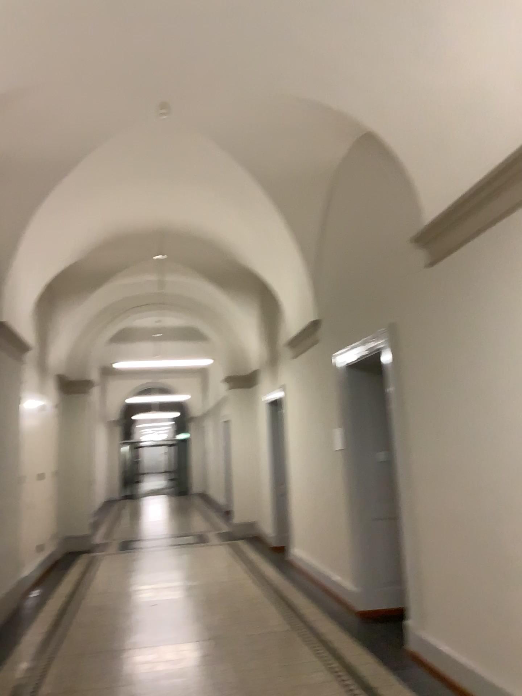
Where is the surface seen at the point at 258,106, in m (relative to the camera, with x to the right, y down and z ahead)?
(-0.01, -2.00, 4.95)

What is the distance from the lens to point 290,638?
15.1 feet

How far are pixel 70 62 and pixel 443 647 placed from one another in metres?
4.82

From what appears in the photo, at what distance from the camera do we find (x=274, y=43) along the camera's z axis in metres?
4.18

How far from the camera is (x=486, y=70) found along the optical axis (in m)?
3.22

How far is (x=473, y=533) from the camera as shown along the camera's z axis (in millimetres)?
3434

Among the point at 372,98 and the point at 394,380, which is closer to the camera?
the point at 372,98

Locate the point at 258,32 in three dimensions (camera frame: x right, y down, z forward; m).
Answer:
(-0.01, -2.18, 4.10)

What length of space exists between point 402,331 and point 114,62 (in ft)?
10.00

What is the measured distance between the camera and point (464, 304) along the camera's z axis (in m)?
3.56

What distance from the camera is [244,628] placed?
4.89 meters

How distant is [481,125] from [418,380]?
5.64ft

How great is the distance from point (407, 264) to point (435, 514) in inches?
68.3

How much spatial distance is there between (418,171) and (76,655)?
439 centimetres

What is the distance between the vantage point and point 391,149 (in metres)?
4.11

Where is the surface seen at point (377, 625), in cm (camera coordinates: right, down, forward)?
(94, 227, 462)

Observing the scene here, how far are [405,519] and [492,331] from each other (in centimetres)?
161

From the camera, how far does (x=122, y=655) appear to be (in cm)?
445

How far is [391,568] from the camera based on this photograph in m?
4.44
